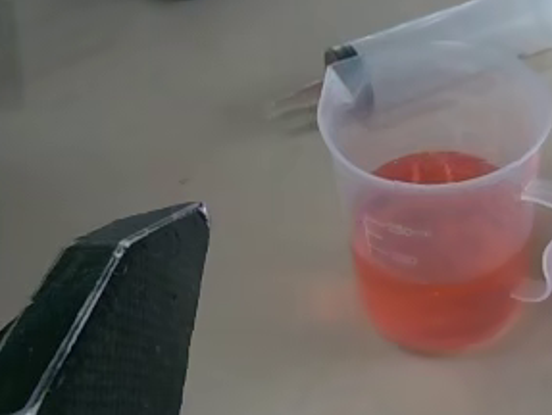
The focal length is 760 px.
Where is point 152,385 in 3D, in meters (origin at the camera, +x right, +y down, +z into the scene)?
(-0.013, 0.019, 0.084)

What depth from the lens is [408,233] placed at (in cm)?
24.6

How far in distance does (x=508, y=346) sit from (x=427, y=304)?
0.116 feet

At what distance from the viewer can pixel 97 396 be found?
7.2 cm

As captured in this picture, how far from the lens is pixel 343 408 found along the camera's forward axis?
26.2 centimetres

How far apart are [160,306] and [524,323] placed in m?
0.214

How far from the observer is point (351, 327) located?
285 mm

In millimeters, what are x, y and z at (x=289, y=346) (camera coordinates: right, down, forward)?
(5, 51, 284)

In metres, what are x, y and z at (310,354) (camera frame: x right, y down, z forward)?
(0.013, 0.054, 0.280)

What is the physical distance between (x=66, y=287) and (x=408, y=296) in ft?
0.658

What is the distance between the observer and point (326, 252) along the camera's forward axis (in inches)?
12.30

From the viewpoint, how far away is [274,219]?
33.0cm

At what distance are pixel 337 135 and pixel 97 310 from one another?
211mm

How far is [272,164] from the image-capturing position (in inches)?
14.01

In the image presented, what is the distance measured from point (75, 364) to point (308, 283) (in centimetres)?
23.7

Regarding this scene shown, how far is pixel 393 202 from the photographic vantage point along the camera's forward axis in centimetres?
23.8

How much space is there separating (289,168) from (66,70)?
163 millimetres

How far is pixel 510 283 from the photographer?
26.7 centimetres
